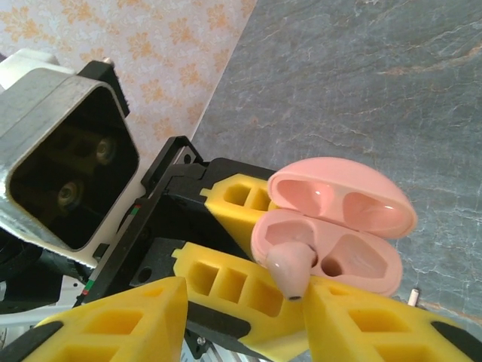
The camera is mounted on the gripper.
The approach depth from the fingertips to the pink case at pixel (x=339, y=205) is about 1.4 cm.
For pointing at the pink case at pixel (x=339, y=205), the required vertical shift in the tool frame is up.
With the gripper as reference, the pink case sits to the right.
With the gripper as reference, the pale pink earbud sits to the right.
